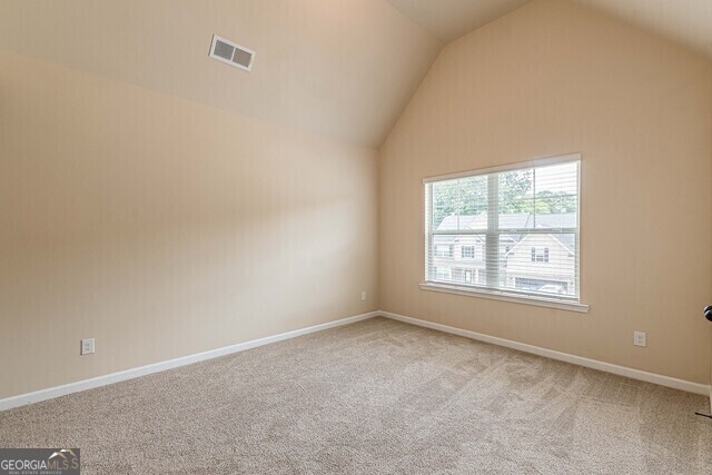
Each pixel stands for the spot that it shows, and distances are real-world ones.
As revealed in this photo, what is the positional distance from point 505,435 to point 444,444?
0.41m

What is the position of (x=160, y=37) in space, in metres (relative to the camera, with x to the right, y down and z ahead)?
(-1.62, -1.66, 2.72)

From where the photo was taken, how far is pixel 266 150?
3.78 meters

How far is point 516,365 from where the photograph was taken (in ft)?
10.1

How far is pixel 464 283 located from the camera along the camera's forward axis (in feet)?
13.4

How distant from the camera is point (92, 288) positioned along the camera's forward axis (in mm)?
2709

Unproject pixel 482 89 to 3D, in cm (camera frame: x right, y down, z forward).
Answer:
(145, -170, 379)

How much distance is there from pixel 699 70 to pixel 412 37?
2608mm

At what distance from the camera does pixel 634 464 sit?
176 cm

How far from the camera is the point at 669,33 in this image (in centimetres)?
249

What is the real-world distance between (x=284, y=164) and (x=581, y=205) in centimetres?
314

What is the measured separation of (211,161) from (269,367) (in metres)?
2.12

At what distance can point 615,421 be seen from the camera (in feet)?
7.08

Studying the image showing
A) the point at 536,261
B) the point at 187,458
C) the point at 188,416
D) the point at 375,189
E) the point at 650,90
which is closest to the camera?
the point at 187,458

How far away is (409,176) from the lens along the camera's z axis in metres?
4.59

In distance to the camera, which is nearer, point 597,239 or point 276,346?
point 597,239

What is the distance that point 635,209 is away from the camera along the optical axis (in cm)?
278

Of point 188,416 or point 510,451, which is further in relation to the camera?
point 188,416

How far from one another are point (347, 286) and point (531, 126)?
2.95m

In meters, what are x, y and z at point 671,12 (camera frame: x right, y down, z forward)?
(2.09, -1.49, 2.18)

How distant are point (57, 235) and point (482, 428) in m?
3.40

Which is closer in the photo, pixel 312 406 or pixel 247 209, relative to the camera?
pixel 312 406

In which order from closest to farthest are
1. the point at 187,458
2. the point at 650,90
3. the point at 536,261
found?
the point at 187,458 → the point at 650,90 → the point at 536,261
